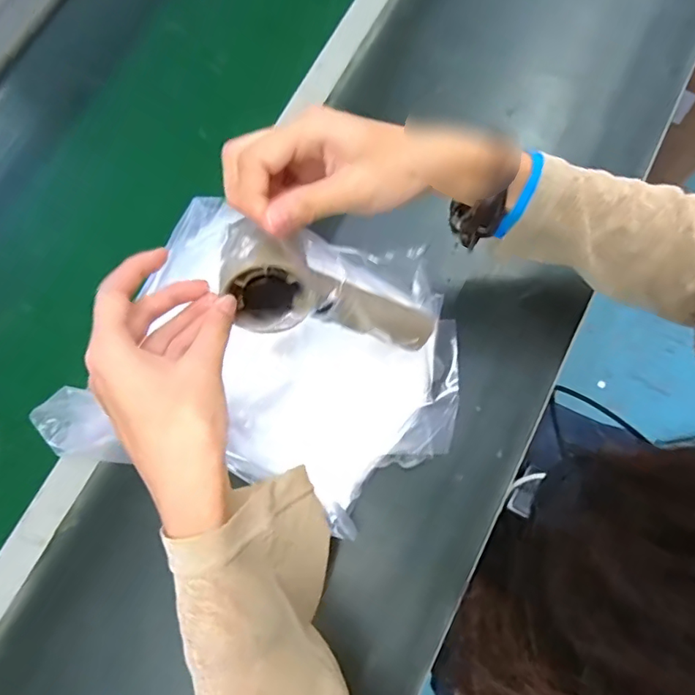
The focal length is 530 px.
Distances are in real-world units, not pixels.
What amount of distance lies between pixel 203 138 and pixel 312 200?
29.7 cm

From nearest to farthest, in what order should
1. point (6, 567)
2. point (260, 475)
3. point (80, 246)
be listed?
point (260, 475) < point (6, 567) < point (80, 246)

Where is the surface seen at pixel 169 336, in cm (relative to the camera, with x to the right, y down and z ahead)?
(-10.5, -0.6, 31.3)

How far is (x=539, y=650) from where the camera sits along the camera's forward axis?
10.96 inches

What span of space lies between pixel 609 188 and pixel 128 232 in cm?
42.3

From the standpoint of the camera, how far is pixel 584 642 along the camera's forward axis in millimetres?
259

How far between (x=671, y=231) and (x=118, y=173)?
48.1 cm

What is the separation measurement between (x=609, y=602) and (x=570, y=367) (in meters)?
0.992

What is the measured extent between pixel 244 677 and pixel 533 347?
33.8cm

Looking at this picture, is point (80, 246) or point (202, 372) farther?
point (80, 246)

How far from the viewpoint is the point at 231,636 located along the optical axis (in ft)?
0.846

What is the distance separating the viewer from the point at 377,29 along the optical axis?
0.521 meters

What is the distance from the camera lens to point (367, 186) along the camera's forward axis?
0.299m

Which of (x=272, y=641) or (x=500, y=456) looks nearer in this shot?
(x=272, y=641)

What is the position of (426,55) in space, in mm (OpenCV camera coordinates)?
(80, -292, 533)

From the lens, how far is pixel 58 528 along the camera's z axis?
424 millimetres

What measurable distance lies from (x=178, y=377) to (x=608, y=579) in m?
0.252

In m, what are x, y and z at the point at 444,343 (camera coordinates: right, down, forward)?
(0.079, -0.003, 0.431)

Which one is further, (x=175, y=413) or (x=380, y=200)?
(x=380, y=200)

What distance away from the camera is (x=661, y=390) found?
3.697ft

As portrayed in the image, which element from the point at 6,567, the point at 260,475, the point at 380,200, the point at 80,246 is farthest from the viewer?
the point at 80,246

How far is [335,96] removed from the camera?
20.37 inches

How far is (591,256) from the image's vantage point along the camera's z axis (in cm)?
35.8
